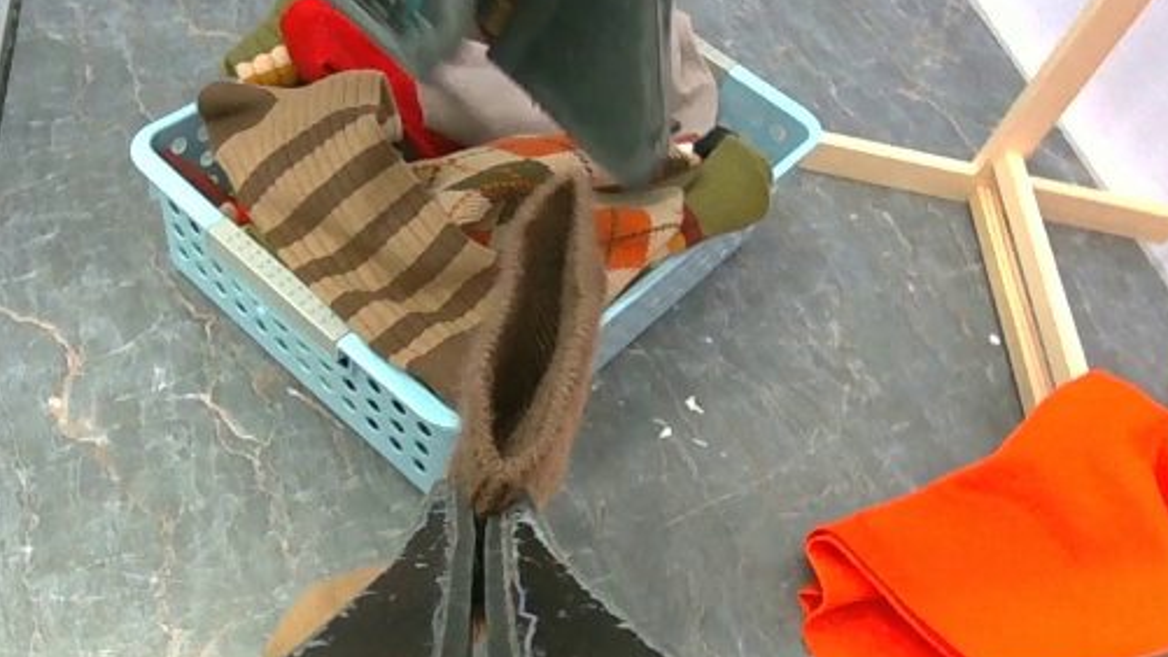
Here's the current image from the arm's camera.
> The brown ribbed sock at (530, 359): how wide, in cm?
1.6 centimetres
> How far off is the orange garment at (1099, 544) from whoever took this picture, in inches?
17.7 inches
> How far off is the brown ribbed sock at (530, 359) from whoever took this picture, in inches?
5.4 inches
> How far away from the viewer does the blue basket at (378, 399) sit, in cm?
42.0 centimetres
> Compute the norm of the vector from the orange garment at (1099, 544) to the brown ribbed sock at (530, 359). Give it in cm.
41.7 centimetres
